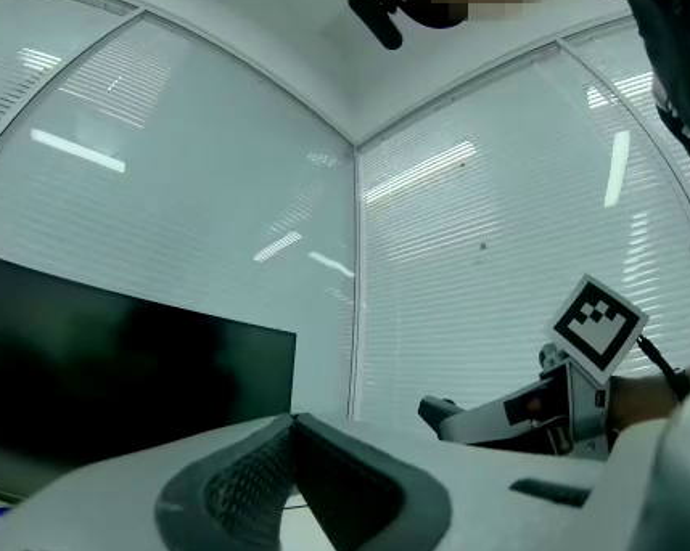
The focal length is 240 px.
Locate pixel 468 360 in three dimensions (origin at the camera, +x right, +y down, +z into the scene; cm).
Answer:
(37.8, 24.5, 69.3)

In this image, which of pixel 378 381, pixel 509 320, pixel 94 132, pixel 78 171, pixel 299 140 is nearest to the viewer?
pixel 78 171

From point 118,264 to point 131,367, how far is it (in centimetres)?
27.8

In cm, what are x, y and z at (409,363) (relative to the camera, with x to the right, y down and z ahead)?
(22.6, 29.5, 80.5)

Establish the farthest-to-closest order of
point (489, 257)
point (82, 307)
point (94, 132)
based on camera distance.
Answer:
1. point (489, 257)
2. point (94, 132)
3. point (82, 307)

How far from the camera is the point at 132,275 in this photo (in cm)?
40.9

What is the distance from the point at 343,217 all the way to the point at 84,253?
0.947m

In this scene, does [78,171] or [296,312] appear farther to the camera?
[296,312]

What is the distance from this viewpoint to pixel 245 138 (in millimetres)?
761

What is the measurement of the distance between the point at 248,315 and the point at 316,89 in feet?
4.386

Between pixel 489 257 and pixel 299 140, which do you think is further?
pixel 299 140

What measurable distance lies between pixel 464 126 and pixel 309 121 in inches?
27.43

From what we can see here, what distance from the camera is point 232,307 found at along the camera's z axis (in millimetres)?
590

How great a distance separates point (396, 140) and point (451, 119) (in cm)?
28.0

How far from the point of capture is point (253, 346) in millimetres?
419

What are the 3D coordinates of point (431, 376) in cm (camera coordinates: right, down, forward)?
(28.7, 31.6, 74.4)

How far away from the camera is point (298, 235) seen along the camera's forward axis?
33.32 inches

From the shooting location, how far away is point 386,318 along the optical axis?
3.006ft

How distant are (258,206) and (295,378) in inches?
22.09

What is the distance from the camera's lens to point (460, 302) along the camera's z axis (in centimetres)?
76.9

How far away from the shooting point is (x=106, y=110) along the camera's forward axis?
40.0 centimetres

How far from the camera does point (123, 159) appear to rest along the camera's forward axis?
428mm

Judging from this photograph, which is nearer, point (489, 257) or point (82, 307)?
point (82, 307)
